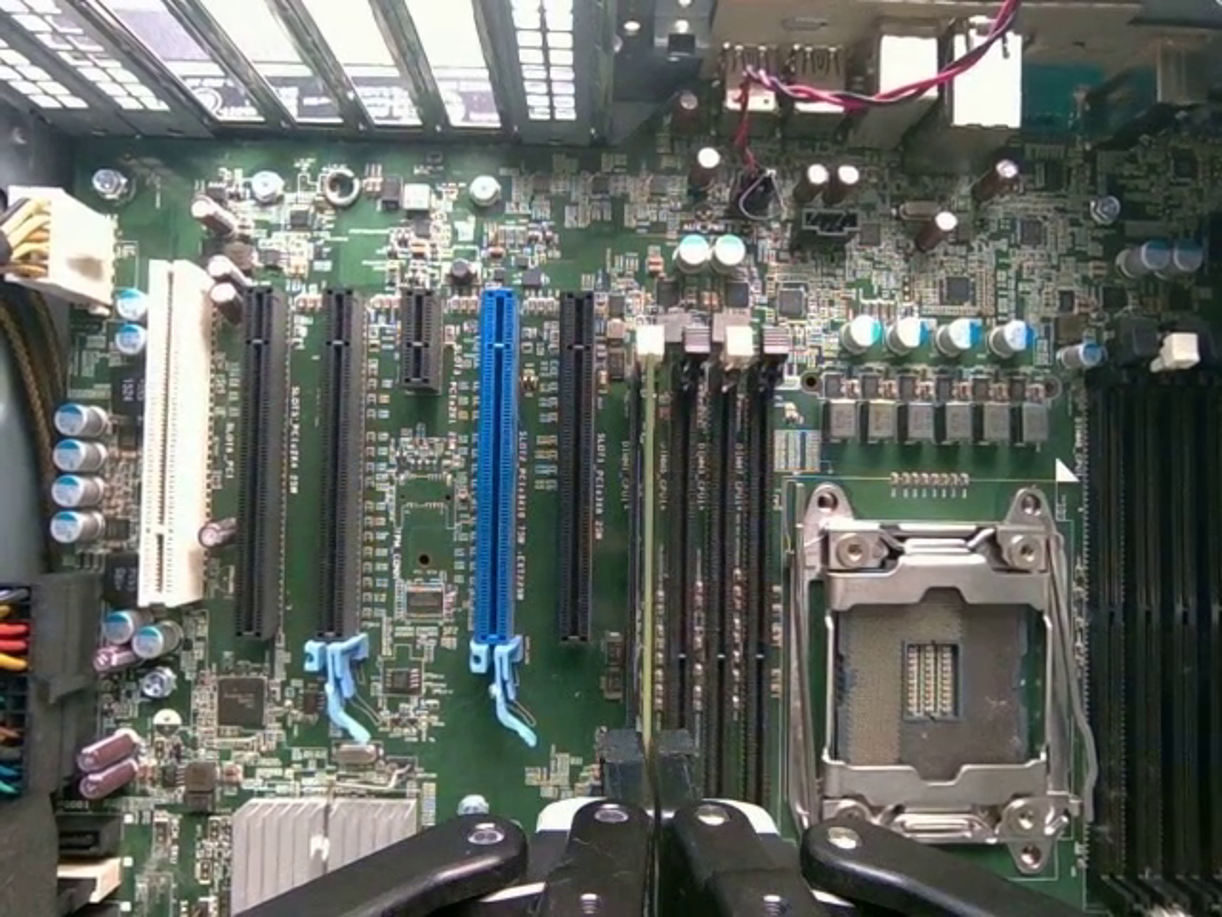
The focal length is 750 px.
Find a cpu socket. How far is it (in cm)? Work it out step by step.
Location: (936, 669)
Endpoints: (790, 674), (1077, 682)
Apparent span = √((1077 − 790)² + (682 − 674)²) = 287 px
Actual span ≈ 7.8 cm
Distance from the camera = focal length × actual span / apparent span = 750 × 7.8 / 287 = 20.4 cm
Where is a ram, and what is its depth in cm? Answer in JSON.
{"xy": [650, 554], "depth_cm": 19.9}
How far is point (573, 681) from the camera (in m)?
0.202
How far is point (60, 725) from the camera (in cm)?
18.3
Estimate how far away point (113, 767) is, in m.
0.191
